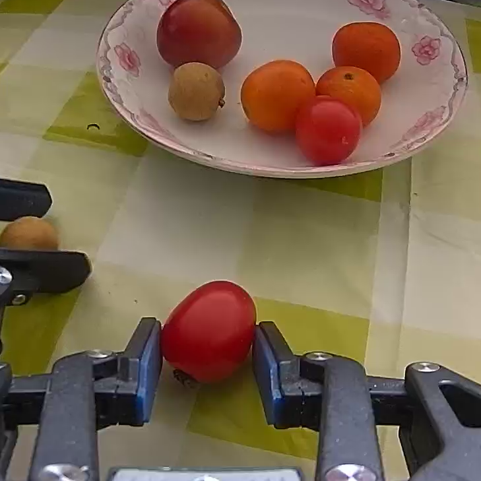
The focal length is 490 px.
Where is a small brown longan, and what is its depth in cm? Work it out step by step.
Pixel: (196, 91)
Edge pixels: (195, 62), (195, 122)
Apparent size = 122 - 62 = 60 px
Real size: about 2.8 cm
Distance = focal length * real size / apparent size = 490 * 2.8 / 60 = 22.9 cm
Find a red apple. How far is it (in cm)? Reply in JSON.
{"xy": [199, 30], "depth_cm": 22.7}
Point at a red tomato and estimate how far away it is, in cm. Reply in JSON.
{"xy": [328, 129], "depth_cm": 19.0}
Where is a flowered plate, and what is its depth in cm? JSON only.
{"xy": [445, 50], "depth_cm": 22.2}
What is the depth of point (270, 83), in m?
0.207
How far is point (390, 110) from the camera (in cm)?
22.4
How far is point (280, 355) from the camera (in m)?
0.111
